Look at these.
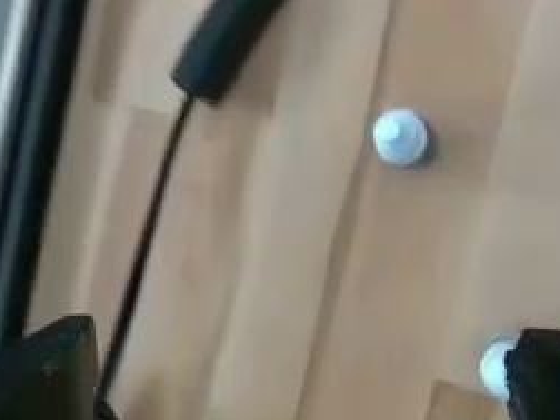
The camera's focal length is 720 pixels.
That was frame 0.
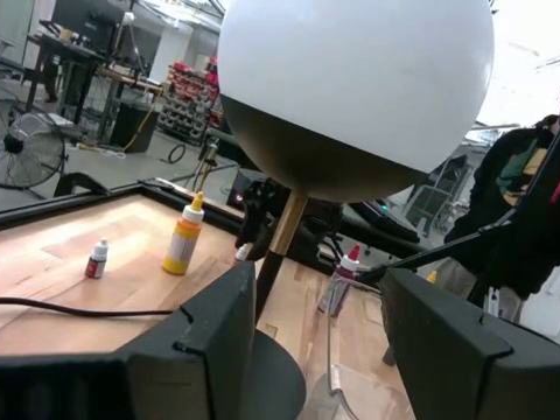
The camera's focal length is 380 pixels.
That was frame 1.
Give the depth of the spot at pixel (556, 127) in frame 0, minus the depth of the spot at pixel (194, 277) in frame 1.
-33.0 cm
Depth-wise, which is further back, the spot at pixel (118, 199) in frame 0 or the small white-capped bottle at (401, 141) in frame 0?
the spot at pixel (118, 199) in frame 0
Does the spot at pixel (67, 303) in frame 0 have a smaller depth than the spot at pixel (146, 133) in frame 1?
yep
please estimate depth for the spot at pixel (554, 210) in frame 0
26.1 cm
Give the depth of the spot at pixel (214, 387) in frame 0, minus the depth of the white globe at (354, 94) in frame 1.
5.1 cm
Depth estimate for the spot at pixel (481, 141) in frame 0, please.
26.8 cm
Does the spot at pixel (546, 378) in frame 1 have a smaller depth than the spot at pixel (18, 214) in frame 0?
yep
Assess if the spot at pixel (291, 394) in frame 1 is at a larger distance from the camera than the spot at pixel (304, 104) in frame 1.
yep
